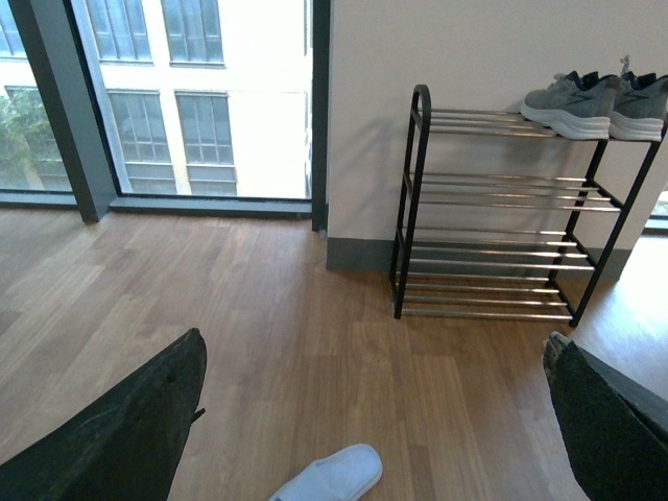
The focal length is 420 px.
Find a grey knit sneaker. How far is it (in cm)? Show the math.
Pixel: (576, 104)
Edges: (561, 135), (575, 72)
Size in the image = sqrt((575 - 561)**2 + (135 - 72)**2) = 65 px
Real size ~ 11.2 cm
Distance = focal length * real size / size in the image = 420 * 11.2 / 65 = 72.4 cm
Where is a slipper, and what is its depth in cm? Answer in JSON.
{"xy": [339, 477], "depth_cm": 64.3}
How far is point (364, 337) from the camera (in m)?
0.950
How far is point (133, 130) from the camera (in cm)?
151.5
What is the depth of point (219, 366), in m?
0.875
